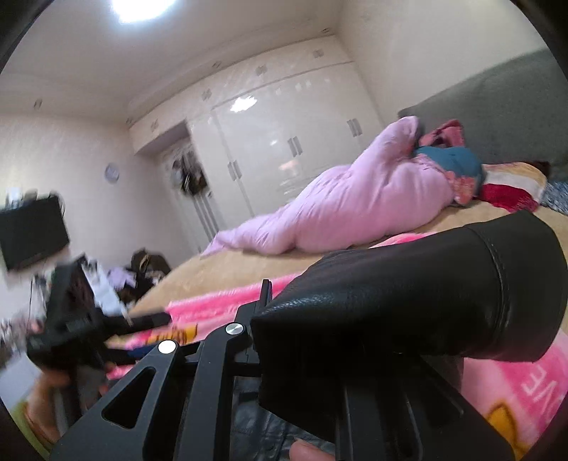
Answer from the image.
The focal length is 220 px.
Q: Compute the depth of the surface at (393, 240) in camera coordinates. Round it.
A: 0.6 metres
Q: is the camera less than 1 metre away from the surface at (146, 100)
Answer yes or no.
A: no
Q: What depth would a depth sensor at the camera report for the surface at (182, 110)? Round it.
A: 2.4 metres
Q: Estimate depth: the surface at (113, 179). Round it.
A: 2.1 metres
